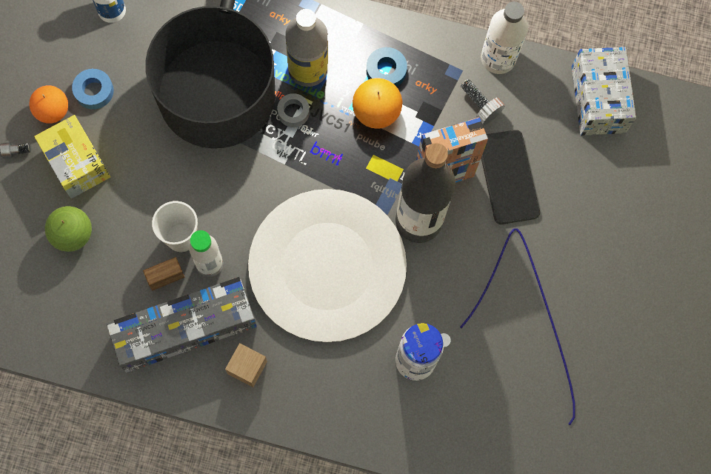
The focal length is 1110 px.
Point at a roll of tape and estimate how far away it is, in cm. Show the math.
Location: (289, 101)
Edge pixels: (293, 93), (293, 127)
Size in pixels = 127 - 93 = 34 px
Physical size ≈ 5.7 cm
Depth = focal length × physical size / size in pixels = 1110 × 5.7 / 34 = 186.1 cm
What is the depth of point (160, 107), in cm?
174.3
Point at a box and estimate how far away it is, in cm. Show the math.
Location: (181, 325)
Edge pixels: (114, 348), (248, 301)
Size in pixels = √((248 - 114)² + (348 - 301)²) = 142 px
Physical size ≈ 21.0 cm
Depth = focal length × physical size / size in pixels = 1110 × 21.0 / 142 = 164.2 cm
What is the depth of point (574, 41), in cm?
279.4
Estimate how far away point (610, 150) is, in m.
1.826
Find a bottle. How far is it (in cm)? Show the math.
Location: (425, 195)
Edge pixels: (402, 184), (450, 200)
Size in pixels = √((450 - 402)² + (200 - 184)²) = 51 px
Physical size ≈ 7.2 cm
Depth = focal length × physical size / size in pixels = 1110 × 7.2 / 51 = 156.7 cm
